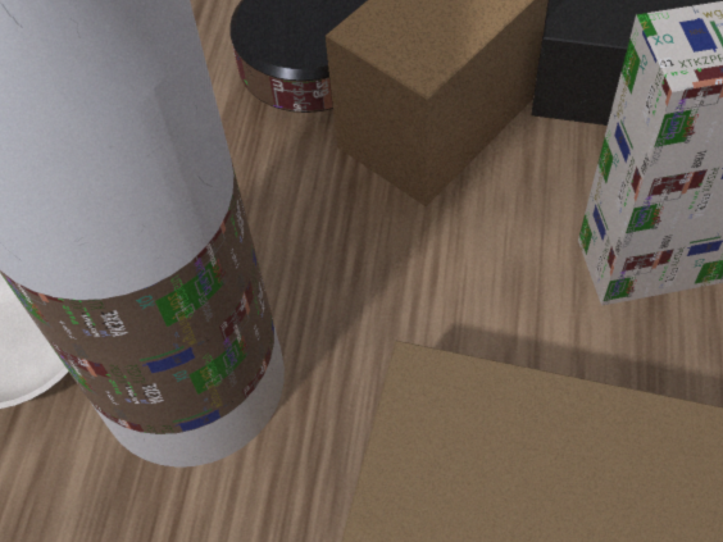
1. How far is the box @ column 550, row 508 to point column 405, row 517 (centimeters)? Digits only.
5.7
2. What's the distance to point column 368, row 180 from the camera position (centimeters)? Digits only.
53.3
3. distance from camera to point column 32, row 373 (centimeters)? Digits only.
47.7
4. Give me the difference in range between point column 68, row 379 and the box @ column 550, row 508, the first being farther. Use centimeters. Digits only.
9.6
5. Along the viewing direction, how far away is point column 369, row 167 (centimeters)? Digits only.
53.4
6. Depth-wise, which is further back, point column 44, row 51 or point column 377, row 5?
point column 377, row 5
